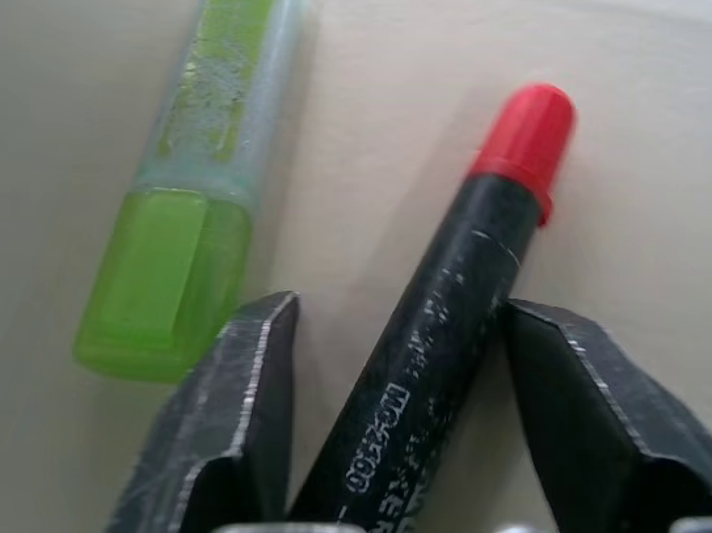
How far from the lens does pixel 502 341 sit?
103 millimetres

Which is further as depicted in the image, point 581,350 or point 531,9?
point 531,9

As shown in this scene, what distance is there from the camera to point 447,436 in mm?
86

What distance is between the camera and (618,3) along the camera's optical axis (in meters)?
0.14

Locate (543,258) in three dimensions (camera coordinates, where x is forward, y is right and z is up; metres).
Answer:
(0.111, 0.041, 0.002)

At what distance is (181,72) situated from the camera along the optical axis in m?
0.11

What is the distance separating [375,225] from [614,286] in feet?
0.17

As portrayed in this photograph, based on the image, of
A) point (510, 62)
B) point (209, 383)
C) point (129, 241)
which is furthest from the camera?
point (510, 62)

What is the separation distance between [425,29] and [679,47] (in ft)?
0.23

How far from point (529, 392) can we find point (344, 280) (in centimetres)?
4.2

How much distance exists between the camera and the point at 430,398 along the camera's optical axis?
0.272 feet

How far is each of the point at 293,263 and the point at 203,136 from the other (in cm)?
3.1

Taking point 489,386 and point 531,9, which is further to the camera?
point 531,9

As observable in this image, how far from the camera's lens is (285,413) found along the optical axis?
0.08 m

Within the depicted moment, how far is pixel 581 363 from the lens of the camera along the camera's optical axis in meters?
0.07

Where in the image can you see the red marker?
[451,308]

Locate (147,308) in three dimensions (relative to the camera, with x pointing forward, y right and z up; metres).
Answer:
(0.088, -0.035, -0.007)

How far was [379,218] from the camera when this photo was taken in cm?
11.3
